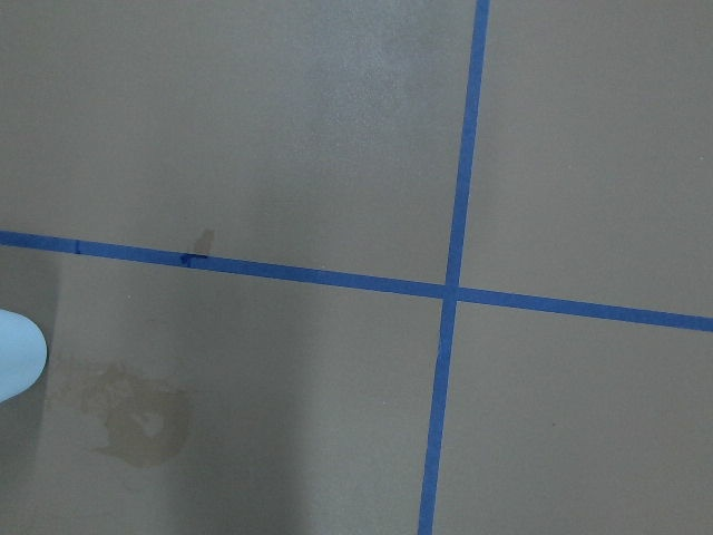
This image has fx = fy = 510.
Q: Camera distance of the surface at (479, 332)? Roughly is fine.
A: Somewhere near 368 mm.
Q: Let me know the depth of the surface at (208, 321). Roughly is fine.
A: 362 mm, roughly.
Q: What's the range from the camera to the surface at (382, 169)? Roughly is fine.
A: Somewhere near 373 mm.
